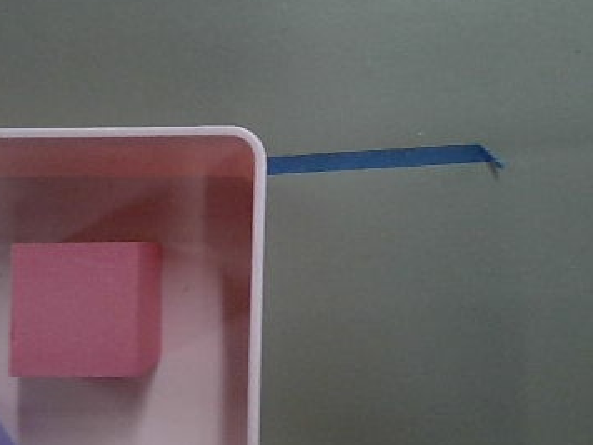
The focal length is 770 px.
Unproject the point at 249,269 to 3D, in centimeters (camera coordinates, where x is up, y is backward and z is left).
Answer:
(-2.5, -42.2, 2.6)

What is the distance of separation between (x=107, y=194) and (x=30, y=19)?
0.112m

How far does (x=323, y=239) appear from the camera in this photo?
425 millimetres

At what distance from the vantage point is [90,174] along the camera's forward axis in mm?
419

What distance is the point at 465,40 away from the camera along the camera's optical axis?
426 millimetres

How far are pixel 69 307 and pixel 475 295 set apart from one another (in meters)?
0.212

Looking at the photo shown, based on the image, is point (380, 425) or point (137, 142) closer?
point (137, 142)

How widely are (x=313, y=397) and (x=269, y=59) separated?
0.617 ft

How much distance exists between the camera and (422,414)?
42.0cm

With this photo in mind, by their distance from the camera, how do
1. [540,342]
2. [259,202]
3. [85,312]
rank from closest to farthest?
[259,202] < [85,312] < [540,342]

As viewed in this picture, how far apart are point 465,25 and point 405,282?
0.480 ft

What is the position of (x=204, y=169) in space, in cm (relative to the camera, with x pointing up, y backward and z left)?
(2.8, -40.5, 4.9)

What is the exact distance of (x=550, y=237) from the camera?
422 mm

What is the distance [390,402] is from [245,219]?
0.413 ft

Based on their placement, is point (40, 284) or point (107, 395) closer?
point (40, 284)

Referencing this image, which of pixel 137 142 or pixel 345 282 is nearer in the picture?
pixel 137 142

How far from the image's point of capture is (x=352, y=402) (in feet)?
1.381

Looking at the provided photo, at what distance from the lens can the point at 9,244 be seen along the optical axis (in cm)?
42.6

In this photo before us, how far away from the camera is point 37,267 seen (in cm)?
36.5

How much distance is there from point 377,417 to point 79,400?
16.2 centimetres

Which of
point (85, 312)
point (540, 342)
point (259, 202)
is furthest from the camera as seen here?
point (540, 342)

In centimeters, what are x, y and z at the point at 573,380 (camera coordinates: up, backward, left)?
(-8.4, -41.8, -14.7)

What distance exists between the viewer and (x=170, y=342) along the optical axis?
1.384 ft
